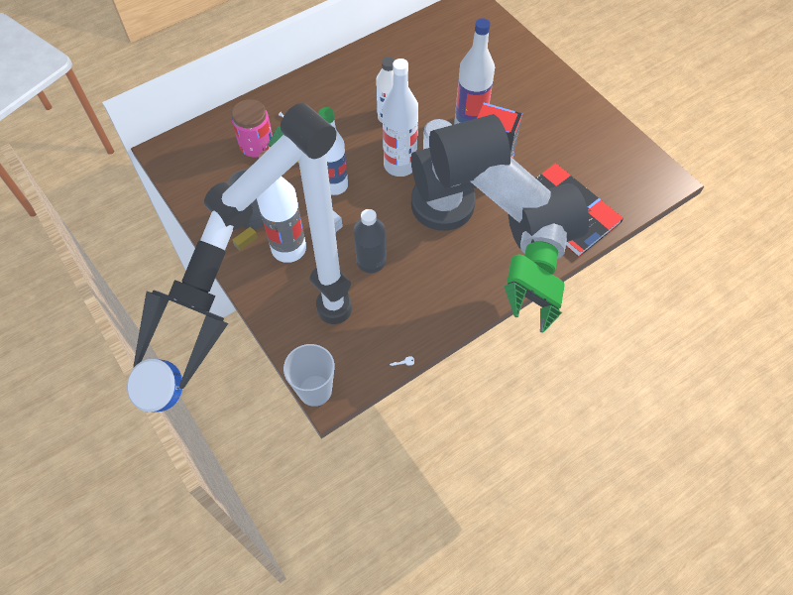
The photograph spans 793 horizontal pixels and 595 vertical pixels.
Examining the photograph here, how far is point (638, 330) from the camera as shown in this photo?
2471 mm

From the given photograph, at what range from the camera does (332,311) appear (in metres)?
1.45

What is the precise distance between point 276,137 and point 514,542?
134.3 cm

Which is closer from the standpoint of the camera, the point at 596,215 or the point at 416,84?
the point at 596,215

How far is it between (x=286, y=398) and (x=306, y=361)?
1.02 m

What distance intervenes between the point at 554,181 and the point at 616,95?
158.6 cm

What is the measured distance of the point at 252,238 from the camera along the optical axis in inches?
61.59

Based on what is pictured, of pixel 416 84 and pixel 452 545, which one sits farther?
pixel 452 545

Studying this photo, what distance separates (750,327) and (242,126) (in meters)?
1.85

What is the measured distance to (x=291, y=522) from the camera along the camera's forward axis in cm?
216.3

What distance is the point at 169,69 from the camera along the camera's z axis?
3.07m

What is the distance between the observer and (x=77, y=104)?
9.771 ft

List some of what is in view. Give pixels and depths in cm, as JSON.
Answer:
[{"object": "can", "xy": [154, 385], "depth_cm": 115.9}]

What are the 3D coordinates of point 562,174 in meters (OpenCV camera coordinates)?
(0.376, -0.280, 1.640)

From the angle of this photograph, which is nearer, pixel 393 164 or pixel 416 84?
pixel 393 164

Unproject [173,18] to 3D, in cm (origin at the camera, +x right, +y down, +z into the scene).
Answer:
(-97.9, -122.7, 318.2)

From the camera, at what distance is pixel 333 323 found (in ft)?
4.82

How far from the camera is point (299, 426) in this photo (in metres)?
2.31
